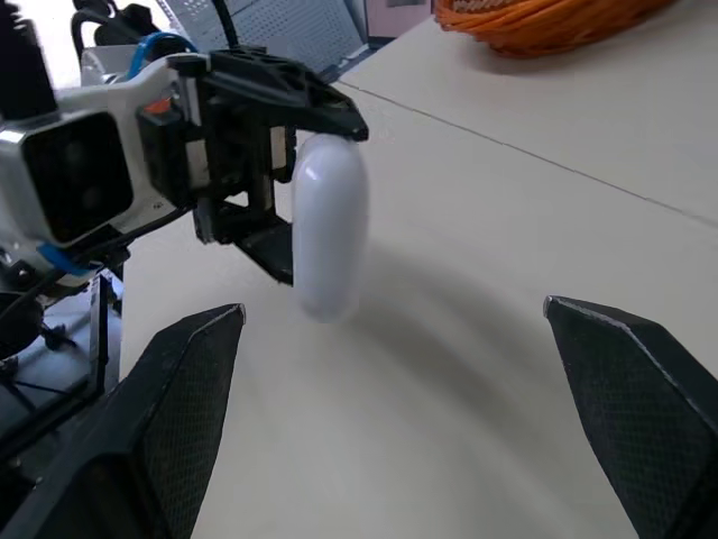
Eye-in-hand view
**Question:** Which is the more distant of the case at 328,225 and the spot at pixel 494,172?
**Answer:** The spot at pixel 494,172

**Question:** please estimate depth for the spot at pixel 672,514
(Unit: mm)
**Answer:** 62 millimetres

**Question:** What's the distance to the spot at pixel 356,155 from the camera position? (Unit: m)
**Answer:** 0.119 metres

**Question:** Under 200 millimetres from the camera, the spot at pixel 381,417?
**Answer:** No

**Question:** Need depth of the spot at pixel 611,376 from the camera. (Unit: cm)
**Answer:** 7.6 centimetres

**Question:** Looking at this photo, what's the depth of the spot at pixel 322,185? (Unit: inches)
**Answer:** 4.5 inches

